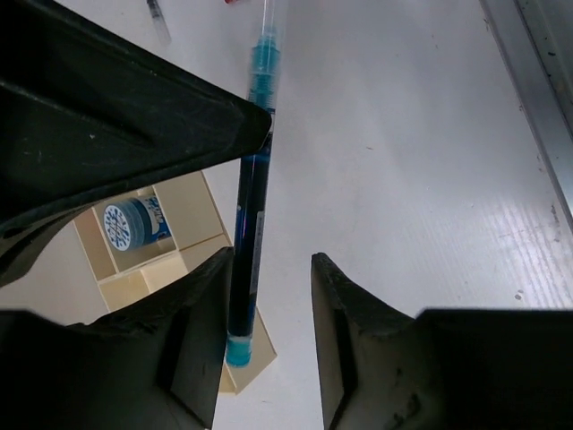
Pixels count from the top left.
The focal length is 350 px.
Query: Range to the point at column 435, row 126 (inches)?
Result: It's about 10.4 inches away.
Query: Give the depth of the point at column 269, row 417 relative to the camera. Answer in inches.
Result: 18.4 inches or so.
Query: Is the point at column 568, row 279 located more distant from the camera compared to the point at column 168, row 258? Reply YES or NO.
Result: NO
